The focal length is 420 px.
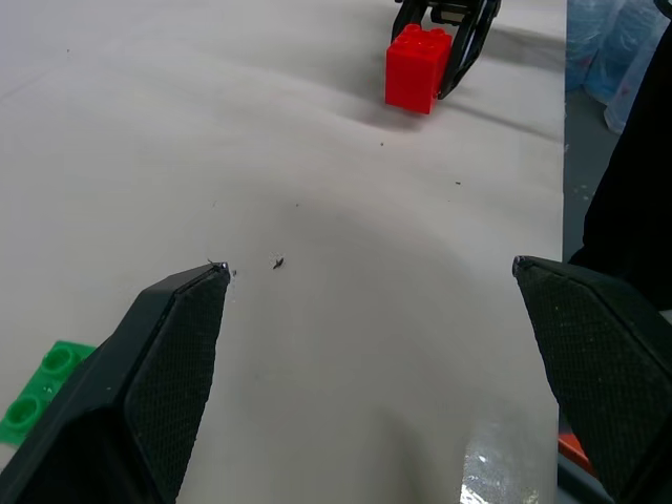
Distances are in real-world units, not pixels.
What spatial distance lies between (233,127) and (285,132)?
3.5 centimetres

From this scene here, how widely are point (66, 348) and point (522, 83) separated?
0.338 m

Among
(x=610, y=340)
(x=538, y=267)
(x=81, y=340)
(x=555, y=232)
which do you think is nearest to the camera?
(x=610, y=340)

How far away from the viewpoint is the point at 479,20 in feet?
0.879

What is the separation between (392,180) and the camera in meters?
0.240

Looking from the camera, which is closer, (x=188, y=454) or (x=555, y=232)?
(x=188, y=454)

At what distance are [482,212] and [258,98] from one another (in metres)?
0.177

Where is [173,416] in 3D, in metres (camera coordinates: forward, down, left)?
(0.068, 0.027, 0.027)

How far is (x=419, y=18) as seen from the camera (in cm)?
29.6

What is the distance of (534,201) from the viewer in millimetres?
230

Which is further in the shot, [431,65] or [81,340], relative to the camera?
[431,65]

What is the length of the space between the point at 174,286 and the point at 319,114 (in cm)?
22.9

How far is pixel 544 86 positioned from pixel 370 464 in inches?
12.04

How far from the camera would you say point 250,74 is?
1.041ft

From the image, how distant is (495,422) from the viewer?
0.495 feet

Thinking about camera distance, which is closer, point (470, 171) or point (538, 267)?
point (538, 267)

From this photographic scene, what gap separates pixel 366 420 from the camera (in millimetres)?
149

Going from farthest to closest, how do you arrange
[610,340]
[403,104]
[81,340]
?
1. [403,104]
2. [81,340]
3. [610,340]

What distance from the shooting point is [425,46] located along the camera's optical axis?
0.795ft

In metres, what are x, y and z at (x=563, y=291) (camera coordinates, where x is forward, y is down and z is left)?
(0.082, 0.008, -0.045)

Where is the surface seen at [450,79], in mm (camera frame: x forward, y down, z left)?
(263, -111, -73)

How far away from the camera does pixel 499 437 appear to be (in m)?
0.148
